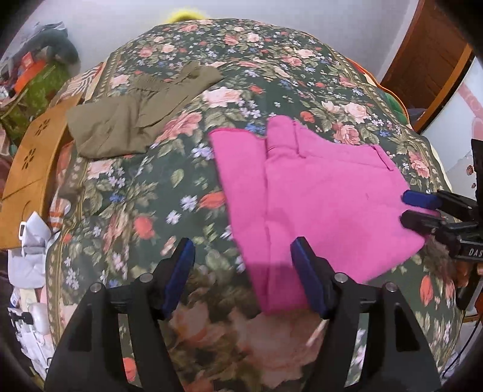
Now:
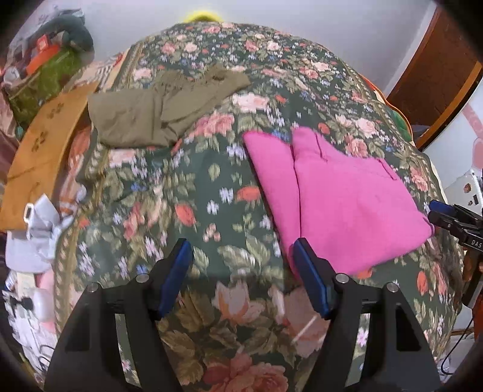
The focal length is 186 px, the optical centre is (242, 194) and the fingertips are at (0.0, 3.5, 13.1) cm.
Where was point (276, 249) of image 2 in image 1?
[239, 265]
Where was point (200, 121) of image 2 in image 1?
[169, 124]
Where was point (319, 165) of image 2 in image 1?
[293, 160]
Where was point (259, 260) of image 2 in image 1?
[219, 277]
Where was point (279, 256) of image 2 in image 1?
[242, 273]
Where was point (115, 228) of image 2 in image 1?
[95, 241]
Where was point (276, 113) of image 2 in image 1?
[251, 105]
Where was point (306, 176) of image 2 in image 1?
[277, 174]
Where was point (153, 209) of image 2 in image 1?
[119, 222]
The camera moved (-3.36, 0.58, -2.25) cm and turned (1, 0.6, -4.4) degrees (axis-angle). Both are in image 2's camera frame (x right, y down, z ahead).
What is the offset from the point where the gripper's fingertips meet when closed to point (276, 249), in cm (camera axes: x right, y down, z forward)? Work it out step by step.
In image 1: (239, 265)
Lens distortion: small
With the camera's turn undone = (239, 265) rotated by (-1, -0.6, 4.4) degrees = (231, 268)
Shift in x = 231 - 276 = -45 px
Pixels from centre = 231 - 242 = -11 px
Depth = (focal length * move right - pixels from centre * move ahead) / shift = (186 * (-3.36) - (-11) * (-2.25)) / (-45) = (-624.96 - 24.75) / (-45) = -649.71 / (-45) = 14.4 cm
Right of the camera ~ 2.8 cm
Down from the camera ~ 4.5 cm
From the fingertips = (right, down, depth) - fingertips = (2.8, 4.5, 14.4) - (0.0, 3.5, 13.1) = (2.8, 1.0, 1.3) cm
Between the fingers? maybe
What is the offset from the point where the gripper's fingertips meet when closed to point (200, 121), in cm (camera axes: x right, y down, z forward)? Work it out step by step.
In image 1: (169, 124)
Lens distortion: too large to triangulate
Depth by eye ~ 24.4 cm
Right of the camera ~ -5.9 cm
Down from the camera ~ -10.2 cm
From the fingertips = (right, down, depth) - fingertips = (-5.9, -10.2, 24.4) - (0.0, 3.5, 13.1) = (-5.9, -13.7, 11.3) cm
Between the fingers? no
